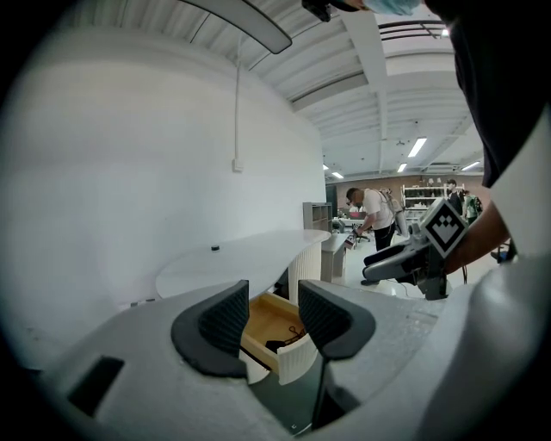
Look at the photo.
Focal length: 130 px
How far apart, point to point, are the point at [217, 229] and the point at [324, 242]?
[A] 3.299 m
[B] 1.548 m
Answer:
B
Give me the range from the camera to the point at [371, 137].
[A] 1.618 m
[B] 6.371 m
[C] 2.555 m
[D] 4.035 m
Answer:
C
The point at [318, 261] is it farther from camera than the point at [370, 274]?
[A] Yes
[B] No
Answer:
A
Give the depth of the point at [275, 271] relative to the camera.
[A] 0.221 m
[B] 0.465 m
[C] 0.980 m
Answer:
B
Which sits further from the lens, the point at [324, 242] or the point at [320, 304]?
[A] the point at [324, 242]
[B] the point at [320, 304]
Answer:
A
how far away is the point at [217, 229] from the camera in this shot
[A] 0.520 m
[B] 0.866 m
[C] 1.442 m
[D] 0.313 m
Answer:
B
